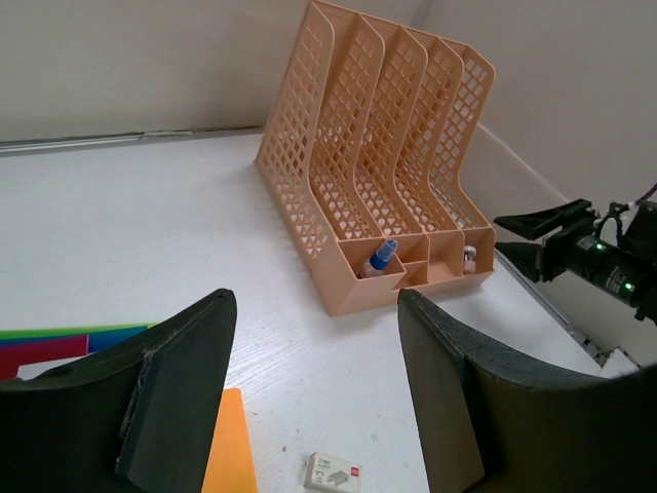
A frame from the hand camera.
Query: If the wrist camera were aimed at the orange folder, which way should it pan to aim at the small bottle at (x=373, y=267), right or left?
Result: right
Query: If the orange folder and the small bottle at (x=373, y=267) swapped places, which way would the orange folder have to move across the image, left or right?
Result: right
Query: To make 'the orange folder is ___ the camera than the small bottle at (x=373, y=267)' true, which would you put in the blank, farther from or closer to?
Result: closer to
